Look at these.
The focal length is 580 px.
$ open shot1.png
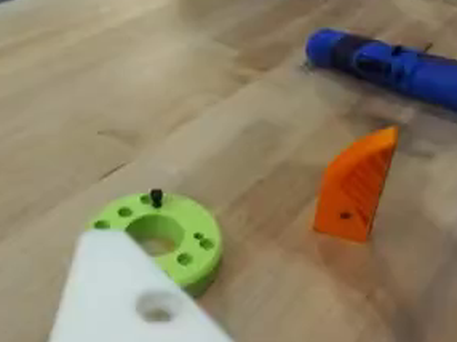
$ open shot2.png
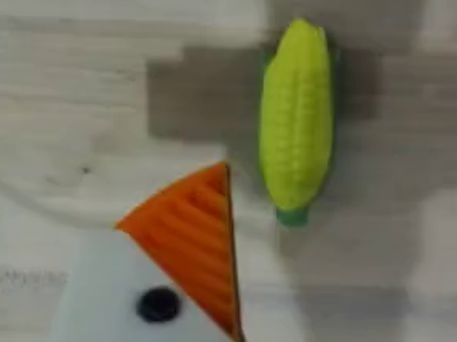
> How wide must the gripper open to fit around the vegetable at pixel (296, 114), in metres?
0.033
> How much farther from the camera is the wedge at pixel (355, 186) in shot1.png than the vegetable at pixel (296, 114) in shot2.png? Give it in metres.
0.135
